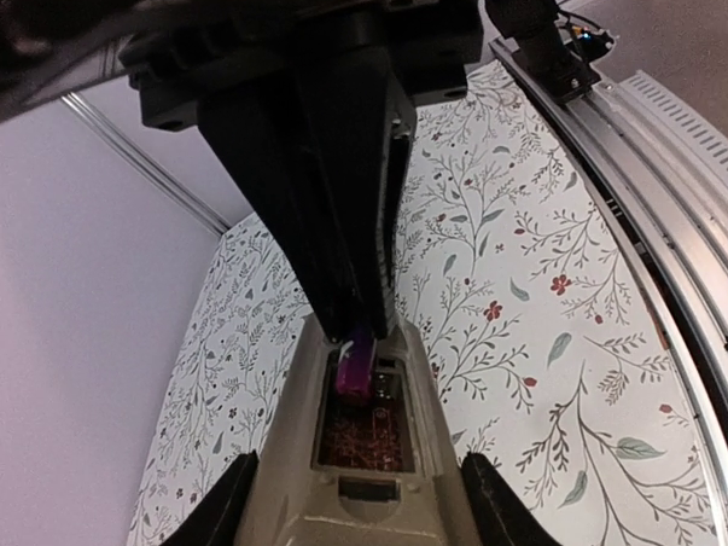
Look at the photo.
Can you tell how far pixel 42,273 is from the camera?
54.7cm
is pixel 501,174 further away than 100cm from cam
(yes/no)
No
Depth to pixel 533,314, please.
31.4cm
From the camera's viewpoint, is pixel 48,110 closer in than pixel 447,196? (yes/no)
No
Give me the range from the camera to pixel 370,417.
10.5cm
